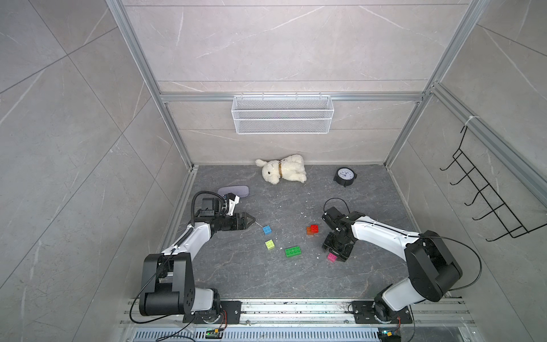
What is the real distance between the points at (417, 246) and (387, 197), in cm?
68.3
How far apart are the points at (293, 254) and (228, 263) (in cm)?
27.4
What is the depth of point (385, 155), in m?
1.24
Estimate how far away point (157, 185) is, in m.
0.96
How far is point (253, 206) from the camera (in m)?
1.05
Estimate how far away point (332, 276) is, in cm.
83.7
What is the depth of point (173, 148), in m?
1.10
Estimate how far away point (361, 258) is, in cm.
88.2
